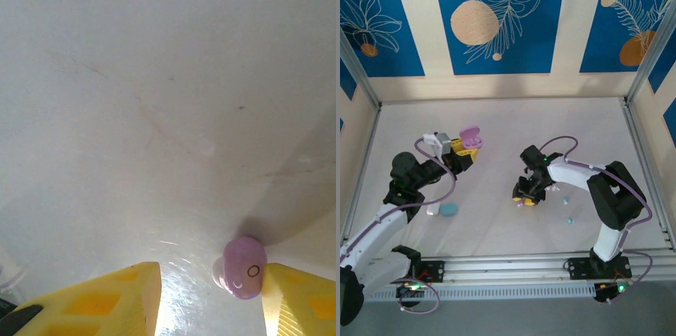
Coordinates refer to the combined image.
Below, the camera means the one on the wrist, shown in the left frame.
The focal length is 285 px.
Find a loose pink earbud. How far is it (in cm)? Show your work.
Location: (245, 268)
Edges: (234, 294), (245, 236)
Size in the image = sqrt((245 - 234)^2 + (294 - 236)^2) = 59 px
Physical size: about 2.0 cm
Depth = focal length * physical size / size in the image = 285 * 2.0 / 59 = 9.7 cm
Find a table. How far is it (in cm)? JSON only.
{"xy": [195, 109], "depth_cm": 8.1}
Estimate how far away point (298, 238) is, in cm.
9.1
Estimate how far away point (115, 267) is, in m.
0.162
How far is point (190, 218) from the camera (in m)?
0.109
